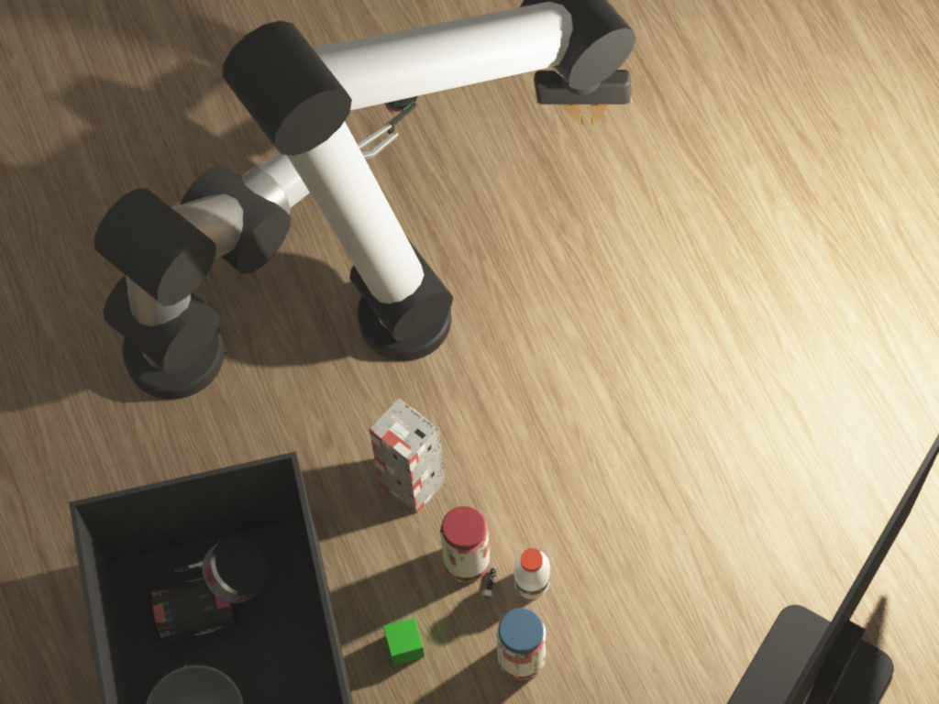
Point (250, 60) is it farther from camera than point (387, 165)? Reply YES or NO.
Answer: NO
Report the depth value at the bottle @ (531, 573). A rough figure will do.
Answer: 2.7 meters
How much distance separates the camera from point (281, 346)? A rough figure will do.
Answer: 3.0 meters
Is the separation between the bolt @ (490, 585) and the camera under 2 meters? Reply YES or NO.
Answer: NO
